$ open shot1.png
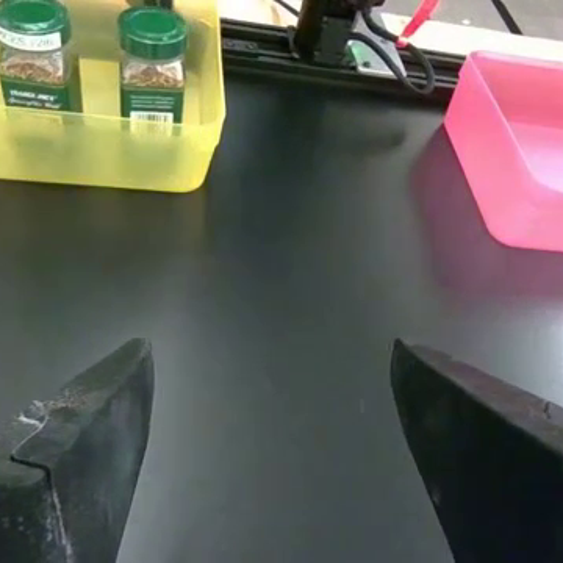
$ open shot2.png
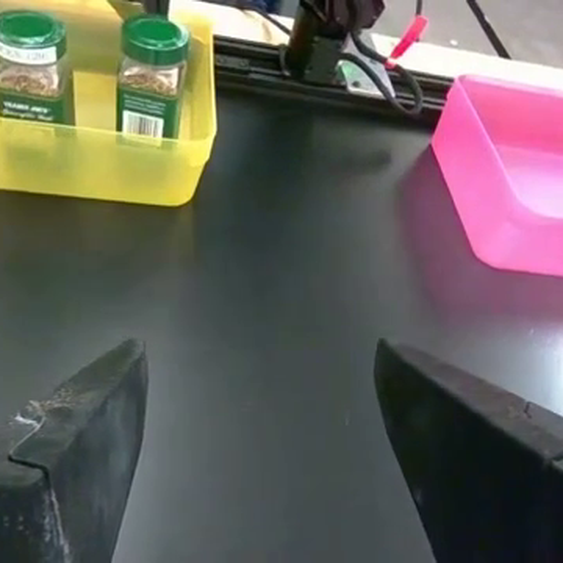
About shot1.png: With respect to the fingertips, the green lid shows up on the left side of the frame.
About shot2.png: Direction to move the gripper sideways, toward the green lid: left.
